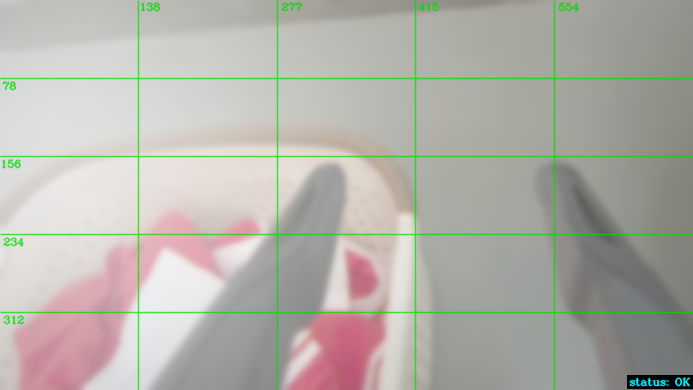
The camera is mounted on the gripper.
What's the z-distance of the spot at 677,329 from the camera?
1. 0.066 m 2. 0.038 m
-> 1
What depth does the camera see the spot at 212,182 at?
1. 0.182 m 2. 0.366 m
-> 2
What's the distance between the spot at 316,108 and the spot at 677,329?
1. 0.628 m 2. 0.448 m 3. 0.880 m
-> 2
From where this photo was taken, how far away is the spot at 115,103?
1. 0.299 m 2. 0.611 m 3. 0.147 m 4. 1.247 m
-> 2
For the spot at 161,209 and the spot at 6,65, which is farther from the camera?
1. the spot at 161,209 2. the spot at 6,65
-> 2
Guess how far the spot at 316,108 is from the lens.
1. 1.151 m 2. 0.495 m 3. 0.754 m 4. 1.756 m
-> 2
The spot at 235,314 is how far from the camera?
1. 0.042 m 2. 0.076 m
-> 2
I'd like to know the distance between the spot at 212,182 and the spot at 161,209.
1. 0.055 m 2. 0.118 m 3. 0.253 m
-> 1
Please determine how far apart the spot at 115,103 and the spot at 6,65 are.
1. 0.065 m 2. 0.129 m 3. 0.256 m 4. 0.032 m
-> 3
